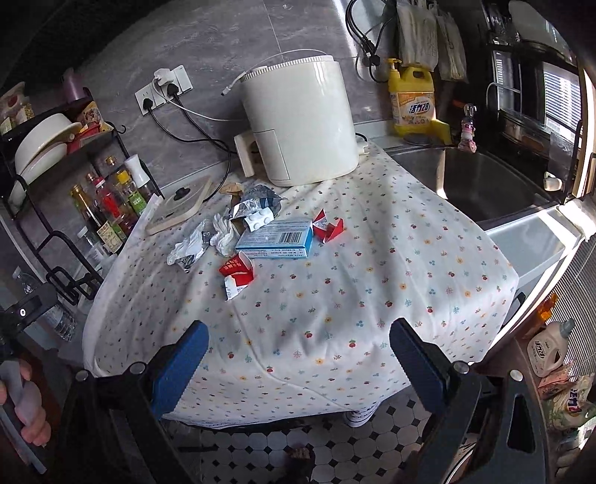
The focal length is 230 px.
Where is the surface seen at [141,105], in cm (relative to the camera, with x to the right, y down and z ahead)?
(-46.0, -44.2, 44.4)

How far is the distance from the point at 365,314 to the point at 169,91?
0.695m

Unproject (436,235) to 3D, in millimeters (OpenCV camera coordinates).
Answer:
(180, -26, 258)

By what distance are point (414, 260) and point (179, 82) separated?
0.689m

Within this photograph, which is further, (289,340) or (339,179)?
(339,179)

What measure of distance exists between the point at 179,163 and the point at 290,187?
1.335ft

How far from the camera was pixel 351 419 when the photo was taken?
33.4cm

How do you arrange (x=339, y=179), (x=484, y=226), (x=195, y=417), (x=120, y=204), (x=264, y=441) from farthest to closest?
1. (x=264, y=441)
2. (x=120, y=204)
3. (x=339, y=179)
4. (x=195, y=417)
5. (x=484, y=226)

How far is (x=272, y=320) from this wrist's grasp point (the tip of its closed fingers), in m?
0.130

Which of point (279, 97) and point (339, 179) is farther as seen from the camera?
point (339, 179)

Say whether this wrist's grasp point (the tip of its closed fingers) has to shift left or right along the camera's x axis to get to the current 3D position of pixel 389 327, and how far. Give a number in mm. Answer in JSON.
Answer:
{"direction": "right", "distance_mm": 88}

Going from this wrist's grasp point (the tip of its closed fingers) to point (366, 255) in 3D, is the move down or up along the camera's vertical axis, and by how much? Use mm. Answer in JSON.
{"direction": "up", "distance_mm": 36}

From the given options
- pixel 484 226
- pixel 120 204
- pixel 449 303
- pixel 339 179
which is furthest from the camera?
pixel 120 204

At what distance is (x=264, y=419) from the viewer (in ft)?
1.039

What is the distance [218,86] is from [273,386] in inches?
26.92

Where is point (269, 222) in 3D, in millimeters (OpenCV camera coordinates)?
(-44, -50, 347)

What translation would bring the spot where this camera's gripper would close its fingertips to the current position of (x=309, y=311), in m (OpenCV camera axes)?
(0.012, 0.025, 0.117)

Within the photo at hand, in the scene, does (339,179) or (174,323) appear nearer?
(174,323)

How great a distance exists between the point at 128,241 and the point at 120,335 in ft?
0.966

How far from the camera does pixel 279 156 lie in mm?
408

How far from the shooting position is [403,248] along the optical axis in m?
0.259

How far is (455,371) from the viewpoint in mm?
60

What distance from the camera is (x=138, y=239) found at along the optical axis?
0.507 metres

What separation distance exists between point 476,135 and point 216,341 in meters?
0.740

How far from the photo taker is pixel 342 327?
8.57 inches

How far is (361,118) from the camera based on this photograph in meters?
0.574

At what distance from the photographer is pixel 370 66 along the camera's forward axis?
1.428 ft
